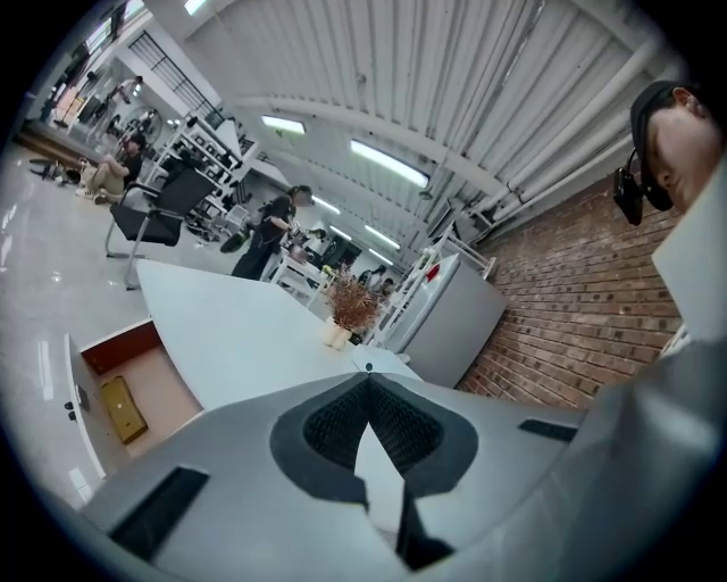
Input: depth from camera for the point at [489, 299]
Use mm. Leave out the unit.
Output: 1084
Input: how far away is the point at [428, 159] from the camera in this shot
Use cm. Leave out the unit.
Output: 200.3
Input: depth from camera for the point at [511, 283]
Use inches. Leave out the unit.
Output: 49.0
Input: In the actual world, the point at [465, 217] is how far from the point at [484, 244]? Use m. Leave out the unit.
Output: 0.540
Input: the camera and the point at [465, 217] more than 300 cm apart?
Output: no
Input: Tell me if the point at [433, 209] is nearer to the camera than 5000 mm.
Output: yes
